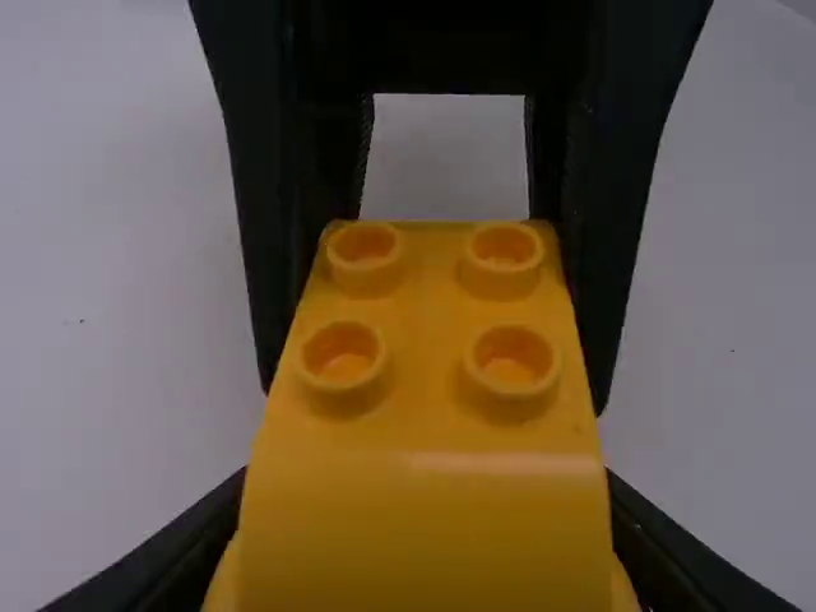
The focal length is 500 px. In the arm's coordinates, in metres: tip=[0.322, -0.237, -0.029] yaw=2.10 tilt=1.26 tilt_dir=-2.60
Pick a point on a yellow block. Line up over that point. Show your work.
Yellow block: pixel (426, 426)
Where the gripper would land: (421, 491)
Gap right in the picture ~ 0.002 m
Gap up in the picture ~ -0.016 m, after correcting for the viewing angle (in raw pixels, the point is above the landing spot)
Picture right, in the arm's axes = (cos(yaw), sin(yaw)) = (cos(2.10), sin(2.10)) = (-0.505, 0.863)
Picture up, in the arm's axes = (-sin(yaw), cos(yaw)) = (-0.863, -0.505)
Move = gap right * picture right + gap up * picture up = 0.002 * (-0.505, 0.863) + (-0.016) * (-0.863, -0.505) = (0.013, 0.010) m
New position = tip + move = (0.322, -0.237) + (0.013, 0.010) = (0.335, -0.227) m
Length of the move = sqrt(0.013**2 + 0.010**2) = 0.016 m
Lined up already (within 0.02 m)? 0.016 < 0.02, so yes
